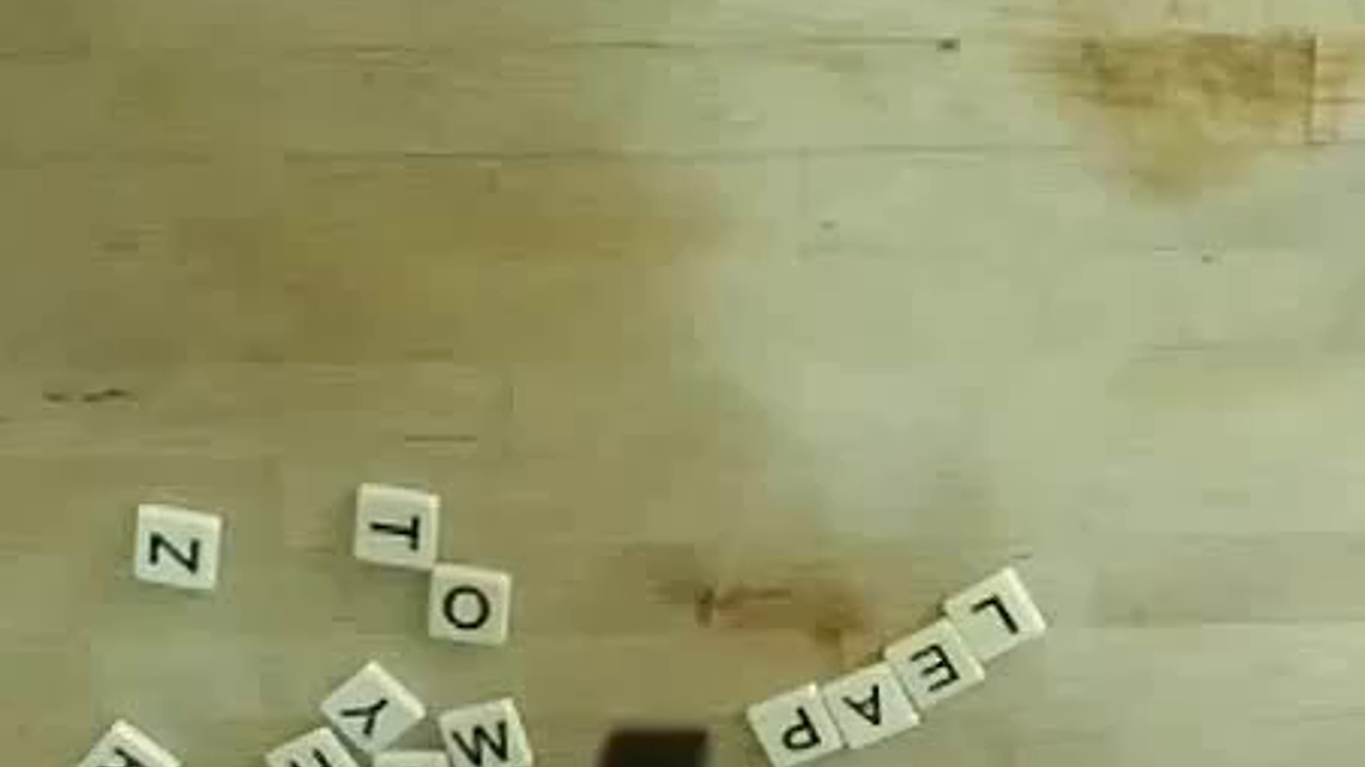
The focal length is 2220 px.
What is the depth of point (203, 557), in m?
0.521
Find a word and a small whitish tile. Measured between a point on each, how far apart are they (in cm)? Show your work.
Word: pixel (856, 711), depth ≈ 53.6 cm
Small whitish tile: pixel (131, 765), depth ≈ 54.8 cm
Offset across the image ≈ 18.0 cm
Depth offset = 54.8 - 53.6 = 1.2 cm
Distance = √(offset across the image² + depth offset²) = √(18.0² + 1.2²) = 18.0 cm
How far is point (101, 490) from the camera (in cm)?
51.7
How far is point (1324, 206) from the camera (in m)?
0.483
